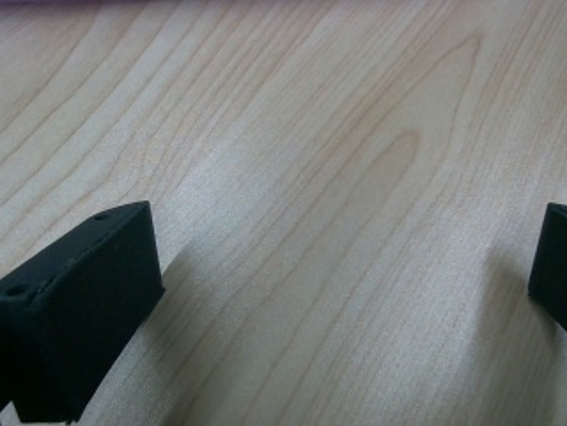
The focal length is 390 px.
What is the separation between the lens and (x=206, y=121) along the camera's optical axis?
0.120 metres

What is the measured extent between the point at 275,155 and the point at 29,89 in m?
0.084

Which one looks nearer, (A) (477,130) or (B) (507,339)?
(B) (507,339)

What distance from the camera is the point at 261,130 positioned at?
0.118 m

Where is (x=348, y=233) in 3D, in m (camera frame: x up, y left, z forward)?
(-0.005, -0.018, 0.102)

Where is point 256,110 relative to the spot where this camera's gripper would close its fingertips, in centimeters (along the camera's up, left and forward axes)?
(3.9, 2.7, 0.8)

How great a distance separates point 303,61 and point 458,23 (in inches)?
2.26

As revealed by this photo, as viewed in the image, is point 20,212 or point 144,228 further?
point 20,212

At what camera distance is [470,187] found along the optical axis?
105mm

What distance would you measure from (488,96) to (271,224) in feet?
0.263

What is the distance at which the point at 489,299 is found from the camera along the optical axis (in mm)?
93

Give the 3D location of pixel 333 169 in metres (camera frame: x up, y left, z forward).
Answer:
(0.013, -0.015, 0.111)

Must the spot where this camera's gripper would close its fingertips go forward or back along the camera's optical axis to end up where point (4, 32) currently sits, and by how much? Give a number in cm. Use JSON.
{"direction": "forward", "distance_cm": 2.8}

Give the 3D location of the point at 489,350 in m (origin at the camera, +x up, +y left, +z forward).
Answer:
(-0.033, -0.049, 0.088)

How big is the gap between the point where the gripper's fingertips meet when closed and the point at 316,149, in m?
0.028

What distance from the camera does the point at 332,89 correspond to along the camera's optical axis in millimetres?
122

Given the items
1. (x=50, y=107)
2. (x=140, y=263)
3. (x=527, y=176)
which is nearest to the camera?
(x=140, y=263)

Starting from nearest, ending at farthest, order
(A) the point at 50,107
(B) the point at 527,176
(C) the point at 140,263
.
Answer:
(C) the point at 140,263
(B) the point at 527,176
(A) the point at 50,107

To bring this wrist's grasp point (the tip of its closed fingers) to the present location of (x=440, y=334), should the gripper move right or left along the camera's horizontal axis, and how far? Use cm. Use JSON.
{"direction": "right", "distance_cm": 1.9}

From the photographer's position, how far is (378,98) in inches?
4.72

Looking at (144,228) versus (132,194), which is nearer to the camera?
(144,228)

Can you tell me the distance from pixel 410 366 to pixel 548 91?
9.8 cm

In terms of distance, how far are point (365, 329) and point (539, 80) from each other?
100mm

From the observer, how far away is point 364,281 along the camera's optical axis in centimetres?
9.7

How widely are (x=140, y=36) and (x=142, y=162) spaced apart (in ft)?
0.167

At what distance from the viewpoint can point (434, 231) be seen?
10.1 centimetres

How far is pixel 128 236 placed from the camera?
0.076 metres
